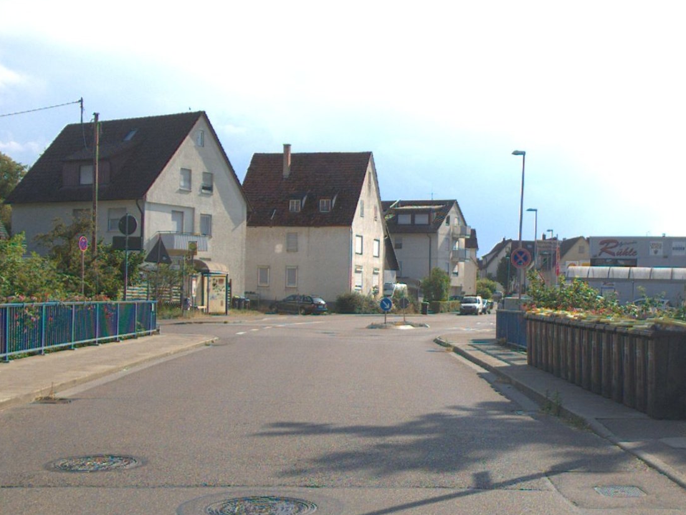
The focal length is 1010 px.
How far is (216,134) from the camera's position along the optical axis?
66.3 meters

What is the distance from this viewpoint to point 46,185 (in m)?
67.1

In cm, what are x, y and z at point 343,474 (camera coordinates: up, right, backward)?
(-177, 0, -860)

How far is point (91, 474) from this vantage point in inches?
344

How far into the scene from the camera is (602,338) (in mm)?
14463

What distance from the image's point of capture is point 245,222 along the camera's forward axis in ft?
226

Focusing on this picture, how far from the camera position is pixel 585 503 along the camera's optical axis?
7661mm

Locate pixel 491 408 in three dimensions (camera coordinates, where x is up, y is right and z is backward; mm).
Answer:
(-2023, 2090, -13997)

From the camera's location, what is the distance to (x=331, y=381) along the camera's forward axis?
16756 mm

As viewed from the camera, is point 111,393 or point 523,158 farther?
point 523,158

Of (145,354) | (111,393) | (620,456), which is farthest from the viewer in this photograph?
(145,354)

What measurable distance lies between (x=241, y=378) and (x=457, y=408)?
15.1ft

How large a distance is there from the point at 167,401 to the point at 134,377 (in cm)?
405

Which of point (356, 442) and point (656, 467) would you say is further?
point (356, 442)

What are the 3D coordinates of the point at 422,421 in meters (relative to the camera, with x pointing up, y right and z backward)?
(-1.89, 0.95, -12.07)

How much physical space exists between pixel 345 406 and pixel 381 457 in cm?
407

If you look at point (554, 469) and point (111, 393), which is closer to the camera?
point (554, 469)

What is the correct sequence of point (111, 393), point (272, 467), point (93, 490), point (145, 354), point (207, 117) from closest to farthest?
point (93, 490)
point (272, 467)
point (111, 393)
point (145, 354)
point (207, 117)

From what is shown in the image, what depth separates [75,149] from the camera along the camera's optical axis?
227 feet

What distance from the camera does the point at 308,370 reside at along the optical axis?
61.0ft

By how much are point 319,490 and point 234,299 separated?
59.2 meters

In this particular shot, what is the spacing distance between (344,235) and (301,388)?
64.5 metres

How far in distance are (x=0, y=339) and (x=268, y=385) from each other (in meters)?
5.30
